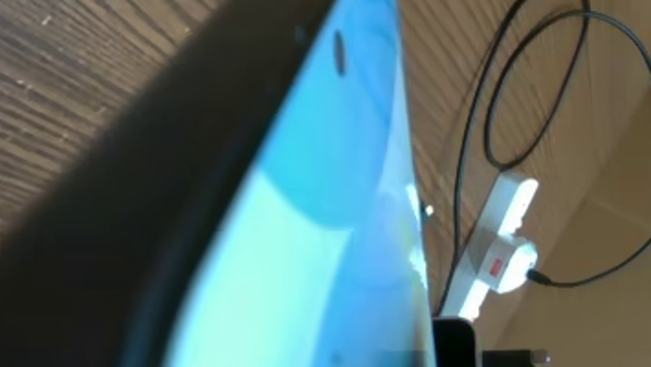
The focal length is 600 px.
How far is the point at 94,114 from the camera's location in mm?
213

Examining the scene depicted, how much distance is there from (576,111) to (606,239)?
31.0 centimetres

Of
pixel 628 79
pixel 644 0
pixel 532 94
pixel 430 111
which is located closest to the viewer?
pixel 430 111

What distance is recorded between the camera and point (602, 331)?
82.0 cm

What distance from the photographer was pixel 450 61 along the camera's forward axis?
0.374 metres

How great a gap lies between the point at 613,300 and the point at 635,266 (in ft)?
0.196

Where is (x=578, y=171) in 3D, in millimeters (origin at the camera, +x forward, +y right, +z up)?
(790, 352, 17)

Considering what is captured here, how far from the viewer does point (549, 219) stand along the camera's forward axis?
0.787m

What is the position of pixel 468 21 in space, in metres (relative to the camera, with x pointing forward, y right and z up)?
(0.370, 0.090, 0.102)

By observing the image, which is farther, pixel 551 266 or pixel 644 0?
pixel 551 266

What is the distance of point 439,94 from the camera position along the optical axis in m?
0.384

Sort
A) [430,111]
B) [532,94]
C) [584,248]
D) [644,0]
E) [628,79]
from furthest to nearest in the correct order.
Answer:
1. [584,248]
2. [628,79]
3. [644,0]
4. [532,94]
5. [430,111]

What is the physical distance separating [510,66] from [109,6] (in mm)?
329

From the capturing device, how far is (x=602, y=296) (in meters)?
0.836

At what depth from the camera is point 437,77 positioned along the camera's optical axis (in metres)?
0.372

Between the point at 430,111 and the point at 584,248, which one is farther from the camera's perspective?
the point at 584,248

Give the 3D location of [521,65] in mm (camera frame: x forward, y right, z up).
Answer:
(466, 158, 95)

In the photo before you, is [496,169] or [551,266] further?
[551,266]

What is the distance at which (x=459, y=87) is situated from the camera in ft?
1.322

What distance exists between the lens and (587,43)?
56.4 centimetres

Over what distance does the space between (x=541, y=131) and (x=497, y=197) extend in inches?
3.60

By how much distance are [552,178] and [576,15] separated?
0.798 feet

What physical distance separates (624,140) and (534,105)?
46.0 cm
